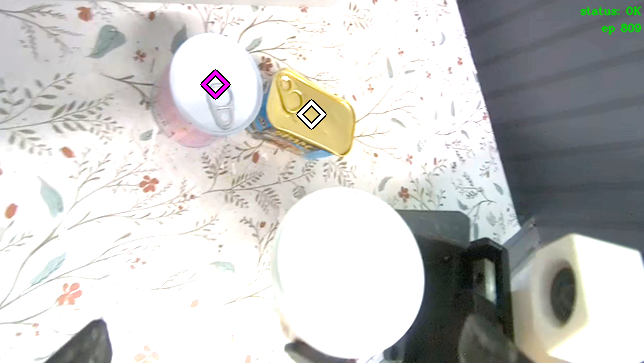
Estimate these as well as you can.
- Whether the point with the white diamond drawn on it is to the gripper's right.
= Yes
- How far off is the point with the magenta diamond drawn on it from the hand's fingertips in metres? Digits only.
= 0.203
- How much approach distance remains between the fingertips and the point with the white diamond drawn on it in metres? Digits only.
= 0.244
